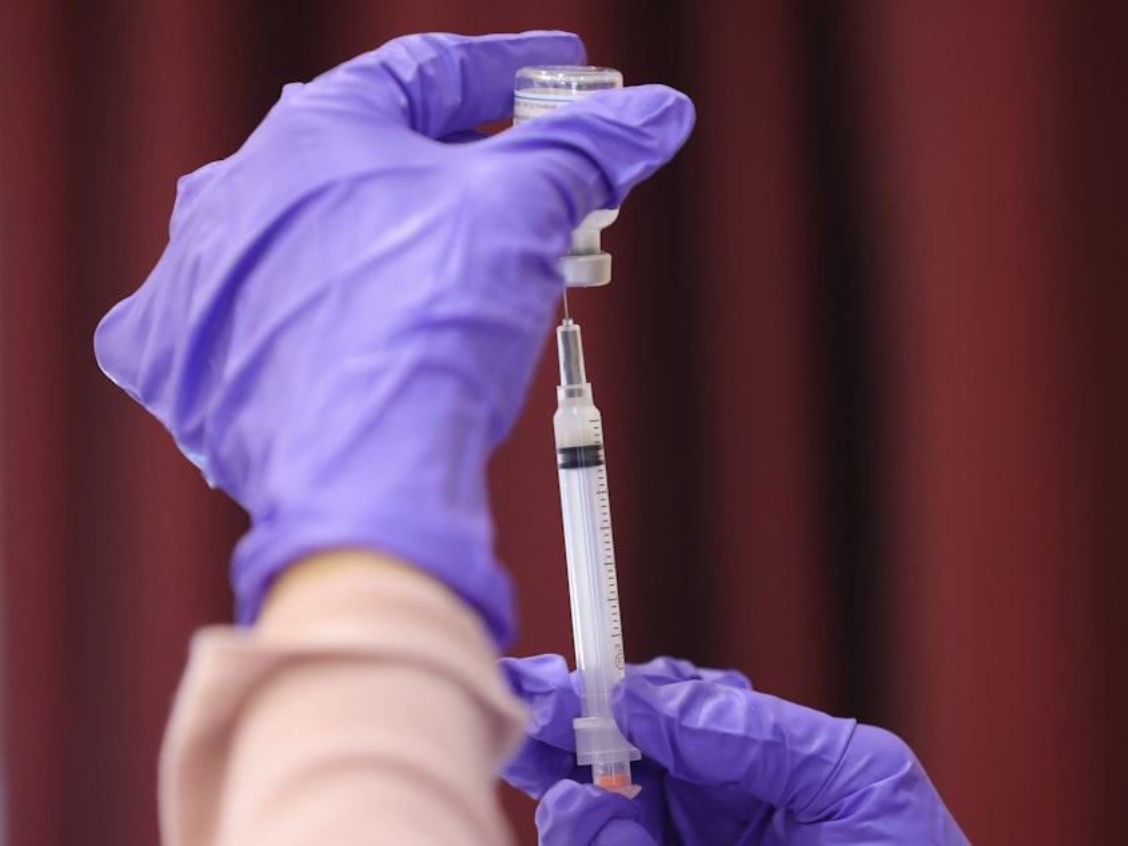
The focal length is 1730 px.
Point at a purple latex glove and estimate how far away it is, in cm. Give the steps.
Pixel: (378, 299)
Opposite edges: (239, 614), (543, 32)
Apparent size = sqrt((543 - 239)^2 + (614 - 32)^2) = 657 px
Actual size: about 12.3 cm
Distance = focal length * actual size / apparent size = 1730 * 12.3 / 657 = 32.4 cm
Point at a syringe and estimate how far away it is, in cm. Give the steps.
Pixel: (589, 566)
Opposite edges: (565, 310), (609, 786)
Apparent size = sqrt((609 - 565)^2 + (786 - 310)^2) = 478 px
Actual size: about 10.8 cm
Distance = focal length * actual size / apparent size = 1730 * 10.8 / 478 = 39.1 cm
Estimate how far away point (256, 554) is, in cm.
28.6
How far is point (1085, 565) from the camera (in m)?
0.50
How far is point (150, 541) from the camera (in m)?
0.51
